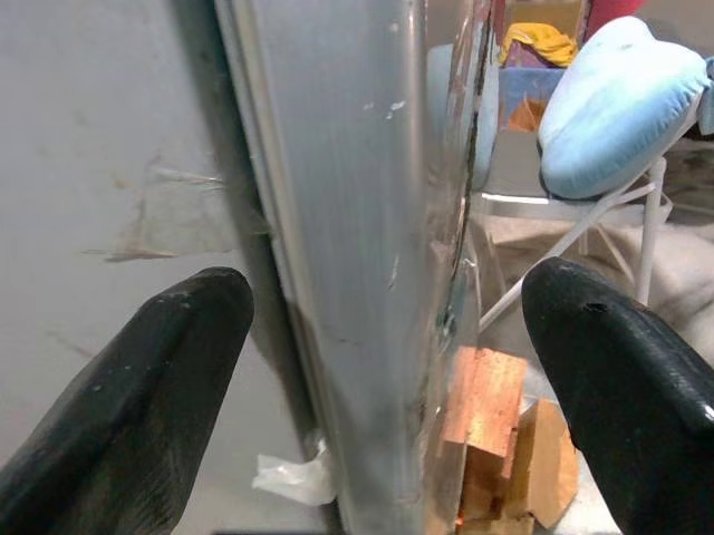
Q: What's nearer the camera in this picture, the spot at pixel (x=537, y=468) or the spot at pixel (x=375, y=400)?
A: spot at pixel (x=375, y=400)
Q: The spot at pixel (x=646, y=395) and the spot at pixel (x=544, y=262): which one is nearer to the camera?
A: spot at pixel (x=646, y=395)
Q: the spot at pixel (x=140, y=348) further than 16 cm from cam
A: No.
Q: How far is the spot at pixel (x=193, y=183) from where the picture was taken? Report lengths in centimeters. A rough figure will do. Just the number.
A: 9
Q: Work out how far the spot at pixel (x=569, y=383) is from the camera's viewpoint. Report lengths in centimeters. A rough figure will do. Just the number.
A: 8
